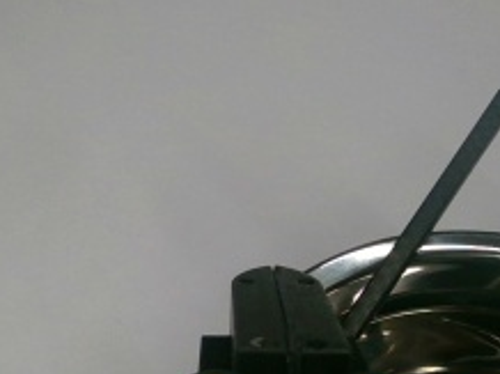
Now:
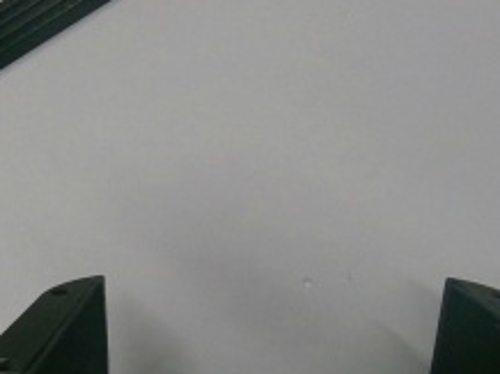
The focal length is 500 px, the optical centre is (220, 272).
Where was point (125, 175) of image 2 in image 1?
out of view
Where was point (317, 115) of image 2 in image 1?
out of view
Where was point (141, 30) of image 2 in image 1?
out of view
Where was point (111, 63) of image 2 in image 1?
out of view
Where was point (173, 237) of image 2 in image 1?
out of view
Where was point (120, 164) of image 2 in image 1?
out of view
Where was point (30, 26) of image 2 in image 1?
out of view
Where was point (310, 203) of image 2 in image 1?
out of view
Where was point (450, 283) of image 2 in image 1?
on the gripper
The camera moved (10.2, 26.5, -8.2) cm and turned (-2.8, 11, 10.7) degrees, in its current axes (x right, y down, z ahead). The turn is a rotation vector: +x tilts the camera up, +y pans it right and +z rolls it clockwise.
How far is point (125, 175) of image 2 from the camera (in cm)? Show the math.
In image 1: out of view, so can't triangulate
Depth ≈ 13.7 cm
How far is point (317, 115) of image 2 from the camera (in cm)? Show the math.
In image 1: out of view, so can't triangulate
Depth ≈ 14.4 cm
